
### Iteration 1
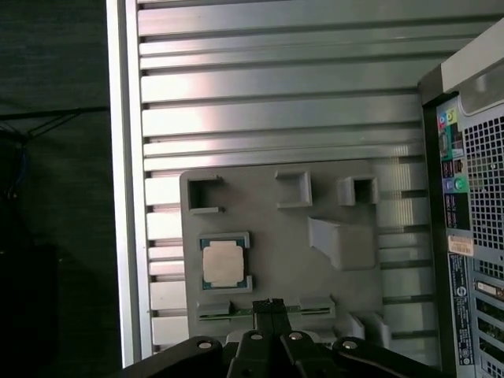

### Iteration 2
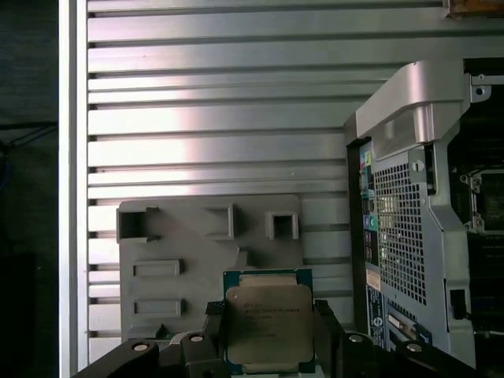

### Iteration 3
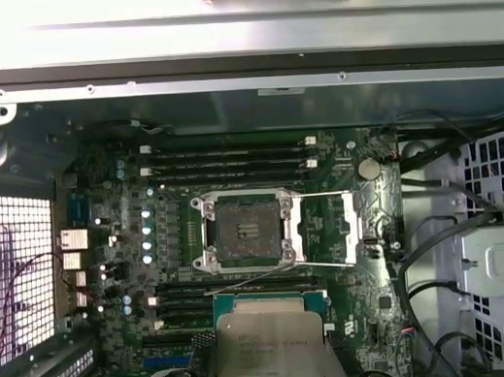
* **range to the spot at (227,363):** 15.2 centimeters
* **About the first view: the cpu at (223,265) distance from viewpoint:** 33.4 centimeters
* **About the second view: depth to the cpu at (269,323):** 15.2 centimeters
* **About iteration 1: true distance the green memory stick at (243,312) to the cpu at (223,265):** 5.5 centimeters
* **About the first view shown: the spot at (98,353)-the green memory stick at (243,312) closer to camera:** The green memory stick at (243,312)
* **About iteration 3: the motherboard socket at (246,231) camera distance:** 35.2 centimeters
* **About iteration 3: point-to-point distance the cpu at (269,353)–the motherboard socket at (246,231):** 20.2 centimeters
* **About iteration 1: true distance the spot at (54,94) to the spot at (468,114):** 140.3 centimeters
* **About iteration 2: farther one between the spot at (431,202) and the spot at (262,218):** The spot at (262,218)
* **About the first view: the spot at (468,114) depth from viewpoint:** 29.0 centimeters
